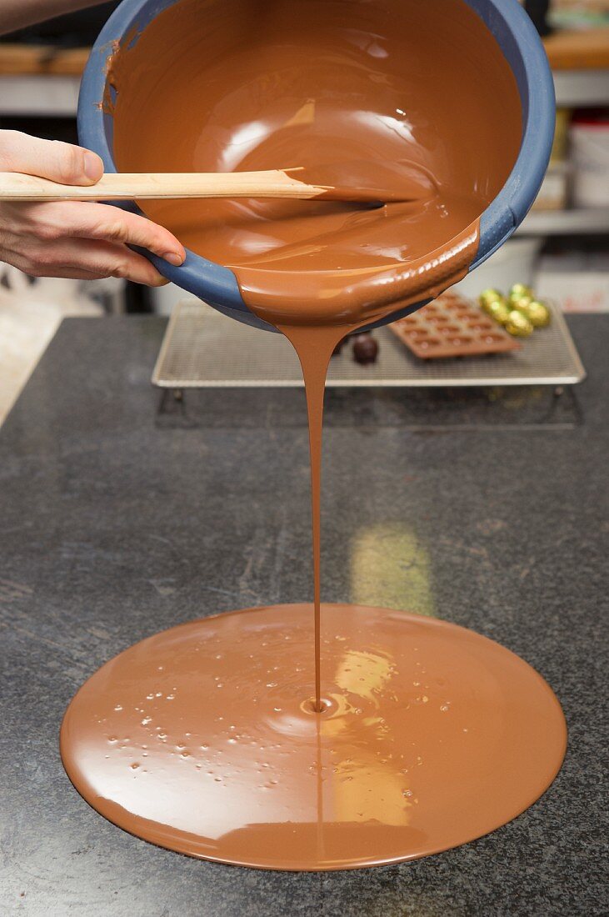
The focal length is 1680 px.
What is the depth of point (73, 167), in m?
1.20
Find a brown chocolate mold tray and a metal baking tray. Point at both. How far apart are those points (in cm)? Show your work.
Brown chocolate mold tray: at (451, 330), depth ≈ 175.4 cm
Metal baking tray: at (277, 361), depth ≈ 170.6 cm
Difference across the image ≈ 18.6 cm
Depth difference = 175.4 - 170.6 = 4.8 cm
Distance = sqrt(difference across the image^2 + depth difference^2) = sqrt(18.6^2 + 4.8^2) = 19.2 cm
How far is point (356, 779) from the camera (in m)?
1.21
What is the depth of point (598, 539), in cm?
144.9
